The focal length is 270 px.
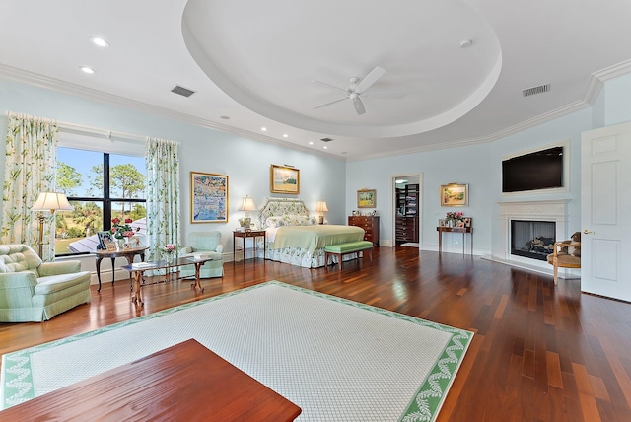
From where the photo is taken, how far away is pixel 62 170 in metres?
4.38

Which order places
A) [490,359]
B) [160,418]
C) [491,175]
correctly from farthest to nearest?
[491,175] > [490,359] > [160,418]

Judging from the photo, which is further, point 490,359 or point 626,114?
point 626,114

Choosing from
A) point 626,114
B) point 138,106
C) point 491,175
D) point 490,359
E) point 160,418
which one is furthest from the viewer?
point 491,175

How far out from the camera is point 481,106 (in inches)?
191

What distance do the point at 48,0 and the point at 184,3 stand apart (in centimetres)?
124

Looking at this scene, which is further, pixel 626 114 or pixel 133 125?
pixel 133 125

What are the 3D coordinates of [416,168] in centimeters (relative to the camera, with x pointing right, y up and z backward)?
(310, 131, -823)

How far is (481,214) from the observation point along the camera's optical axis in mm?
7090

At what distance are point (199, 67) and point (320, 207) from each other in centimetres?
531

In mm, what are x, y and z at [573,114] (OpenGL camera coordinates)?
(4640, 1730, -4836)

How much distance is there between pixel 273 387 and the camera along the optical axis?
1820mm

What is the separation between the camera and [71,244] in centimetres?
443

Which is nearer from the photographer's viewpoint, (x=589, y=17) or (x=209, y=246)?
(x=589, y=17)

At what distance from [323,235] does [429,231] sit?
4001mm

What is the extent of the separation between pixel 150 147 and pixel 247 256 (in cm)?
318

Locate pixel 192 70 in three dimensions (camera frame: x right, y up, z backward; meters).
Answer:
(-1.67, 1.91, -3.66)

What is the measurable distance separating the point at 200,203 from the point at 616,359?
618 cm

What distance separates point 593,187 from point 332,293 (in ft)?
13.0

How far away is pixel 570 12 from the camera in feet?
8.46

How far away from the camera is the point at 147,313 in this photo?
3152 millimetres

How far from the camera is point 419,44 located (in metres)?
3.38

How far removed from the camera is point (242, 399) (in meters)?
1.07
